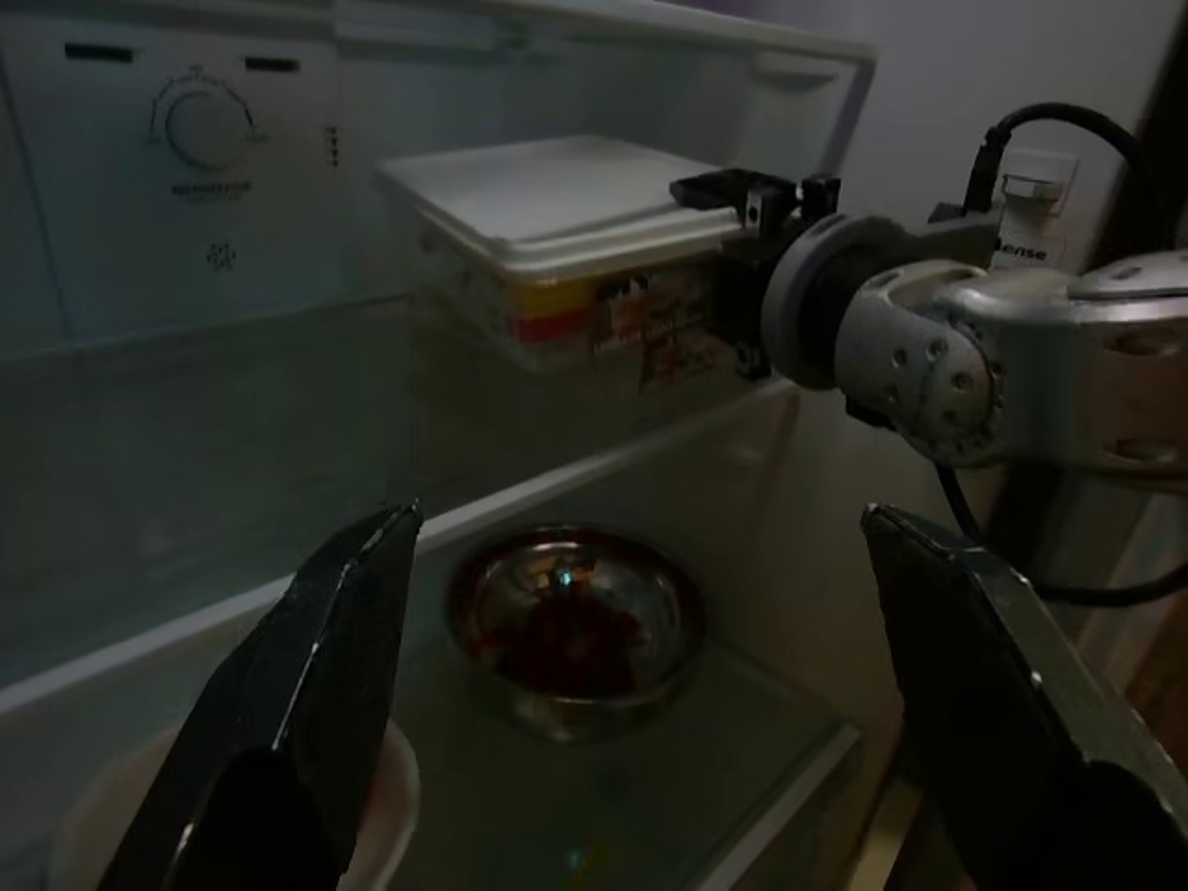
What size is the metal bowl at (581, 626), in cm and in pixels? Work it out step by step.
Physical span: about 15.4 cm
Edges: (533, 529), (632, 727)
Span in pixels = sqrt((632 - 533)^2 + (727 - 529)^2) = 221 px
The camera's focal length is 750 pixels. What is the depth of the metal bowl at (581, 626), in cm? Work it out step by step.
Depth = focal length * physical span / span in pixels = 750 * 15.4 / 221 = 52.3 cm
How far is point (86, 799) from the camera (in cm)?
33.2
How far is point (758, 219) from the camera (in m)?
0.321
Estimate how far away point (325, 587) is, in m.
0.082
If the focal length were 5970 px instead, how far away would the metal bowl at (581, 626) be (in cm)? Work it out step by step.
Depth = focal length * physical span / span in pixels = 5970 * 15.4 / 221 = 416.0 cm
